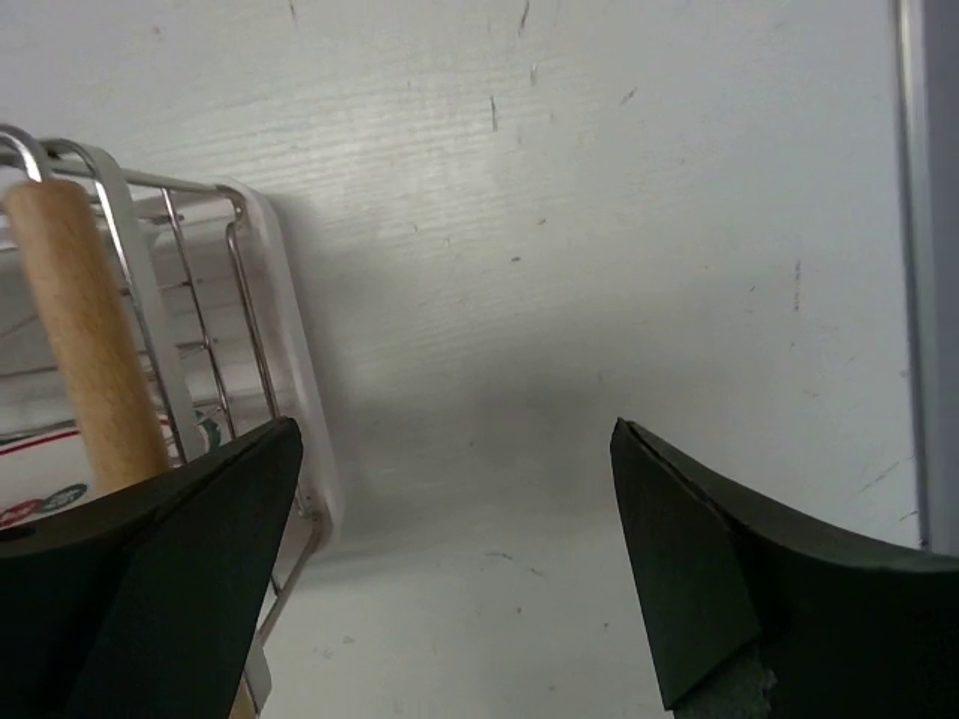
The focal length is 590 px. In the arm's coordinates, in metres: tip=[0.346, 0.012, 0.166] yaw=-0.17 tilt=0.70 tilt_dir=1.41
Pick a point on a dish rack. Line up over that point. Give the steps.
Dish rack: at (198, 250)
Going straight down, the gripper lands at: (469, 345)
Gap right in the picture ≈ -0.129 m
Gap up in the picture ≈ 0.046 m
Picture right, in the arm's axes = (cos(yaw), sin(yaw)) = (cos(-0.17), sin(-0.17)) = (0.986, -0.169)
Picture up, in the arm's axes = (-sin(yaw), cos(yaw)) = (0.169, 0.986)
Move = gap right × picture right + gap up × picture up = -0.129 × (0.986, -0.169) + 0.046 × (0.169, 0.986) = (-0.119, 0.067) m
Target = tip + move = (0.346, 0.012) + (-0.119, 0.067) = (0.227, 0.079) m
Distance to move = √((-0.119)² + 0.067²) = 0.137 m
Already lined up (within 0.02 m)? 0.137 ≥ 0.02, so no
